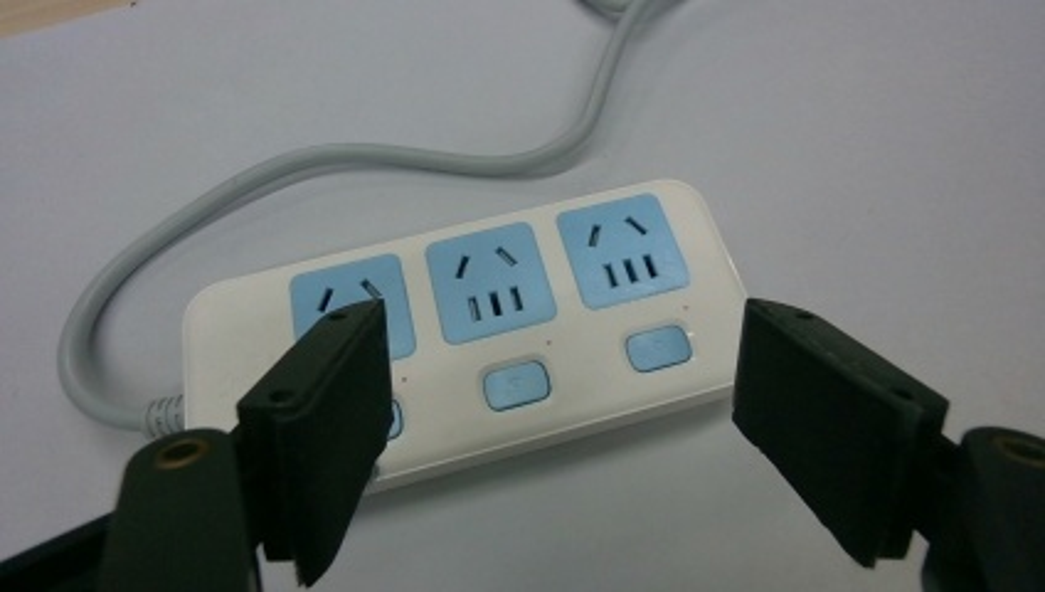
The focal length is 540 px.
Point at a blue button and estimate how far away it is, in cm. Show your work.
Location: (516, 386)
Edges: (487, 394), (547, 377)
Size in the image = √((547 − 487)² + (394 − 377)²) = 62 px
Physical size ≈ 1.7 cm
Distance = focal length × physical size ÷ size in the image = 540 × 1.7 ÷ 62 = 14.8 cm
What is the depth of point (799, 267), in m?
0.198
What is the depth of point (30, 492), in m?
0.168
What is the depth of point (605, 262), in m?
0.164
